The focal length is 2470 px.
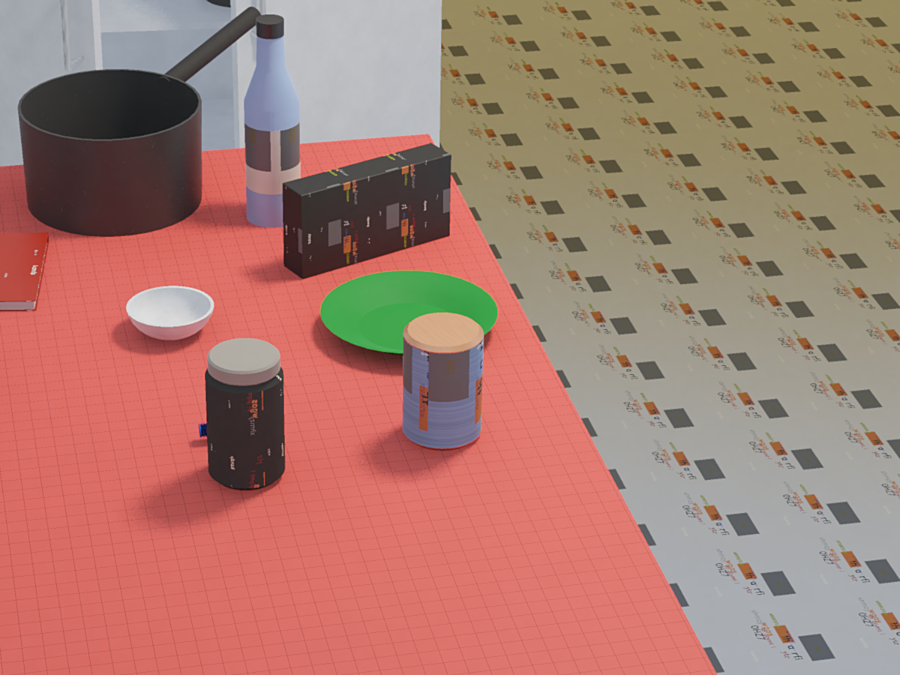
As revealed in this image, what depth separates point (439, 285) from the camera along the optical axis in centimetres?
255.2

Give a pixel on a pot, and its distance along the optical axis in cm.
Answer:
(118,169), 263.6 cm

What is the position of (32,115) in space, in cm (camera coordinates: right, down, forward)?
(-46.4, -24.7, 274.5)

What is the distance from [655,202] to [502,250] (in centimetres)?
37.1

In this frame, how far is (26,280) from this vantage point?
2.555m

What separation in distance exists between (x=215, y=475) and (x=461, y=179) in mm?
2676

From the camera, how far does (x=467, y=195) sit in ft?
15.719

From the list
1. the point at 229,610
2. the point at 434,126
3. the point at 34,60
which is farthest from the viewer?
the point at 434,126

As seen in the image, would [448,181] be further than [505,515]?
Yes

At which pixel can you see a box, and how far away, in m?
(366, 210), 2.605 m

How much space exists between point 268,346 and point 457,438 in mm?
205

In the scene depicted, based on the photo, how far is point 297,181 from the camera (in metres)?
2.576

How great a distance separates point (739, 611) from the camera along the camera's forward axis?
3565 millimetres

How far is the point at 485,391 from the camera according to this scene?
239.0cm

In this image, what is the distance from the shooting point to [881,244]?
15.195ft

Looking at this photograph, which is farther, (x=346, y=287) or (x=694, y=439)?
(x=694, y=439)

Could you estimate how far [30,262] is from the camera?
259.1 centimetres

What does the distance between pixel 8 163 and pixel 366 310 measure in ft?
5.350

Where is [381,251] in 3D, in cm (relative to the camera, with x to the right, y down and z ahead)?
(-7.3, -9.2, 264.0)
